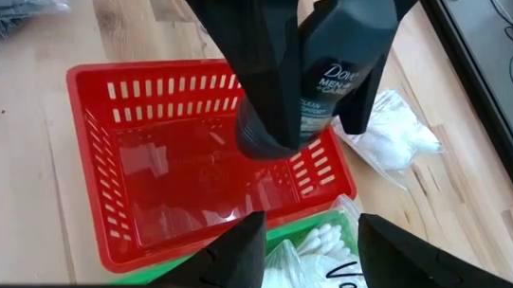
required lateral move for the red basket near column 93, row 169: Left.
finger alignment to the dark Dove bottle near column 316, row 93: Right 0.3 centimeters, up 4.1 centimeters.
fingers to the dark Dove bottle near column 316, row 93 forward along the tool axis: 2.8 centimeters.
the red basket near column 93, row 169 along-axis offset from fingertips: 4.7 centimeters.
the red basket near column 93, row 169 above/below tool axis (wrist cam): Up 0.3 centimeters.
